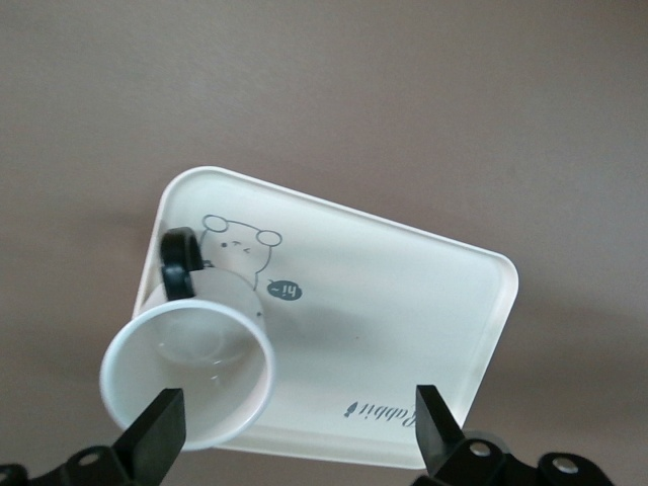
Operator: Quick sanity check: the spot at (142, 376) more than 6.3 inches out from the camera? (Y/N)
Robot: Y.
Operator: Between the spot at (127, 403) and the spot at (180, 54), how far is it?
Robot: 8.8 inches.
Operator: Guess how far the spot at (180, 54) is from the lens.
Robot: 10.3 inches.
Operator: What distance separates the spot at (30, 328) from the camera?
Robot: 11.0 inches.
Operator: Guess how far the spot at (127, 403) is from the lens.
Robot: 8.9 inches.
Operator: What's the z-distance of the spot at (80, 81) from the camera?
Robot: 10.0 inches.
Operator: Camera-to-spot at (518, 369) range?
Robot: 15.3 inches.
